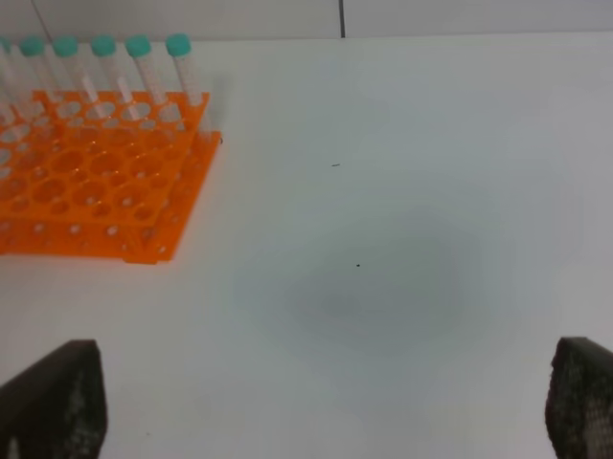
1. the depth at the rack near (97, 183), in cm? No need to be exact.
Somewhere near 51 cm.
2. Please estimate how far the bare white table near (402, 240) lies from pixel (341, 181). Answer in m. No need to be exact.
About 0.09 m, straight-line.
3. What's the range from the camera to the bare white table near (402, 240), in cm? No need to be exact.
49 cm from the camera.
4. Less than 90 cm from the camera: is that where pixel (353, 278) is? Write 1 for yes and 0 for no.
1
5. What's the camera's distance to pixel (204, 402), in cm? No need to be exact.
Approximately 41 cm.
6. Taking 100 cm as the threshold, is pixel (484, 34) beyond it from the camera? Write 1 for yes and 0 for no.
0
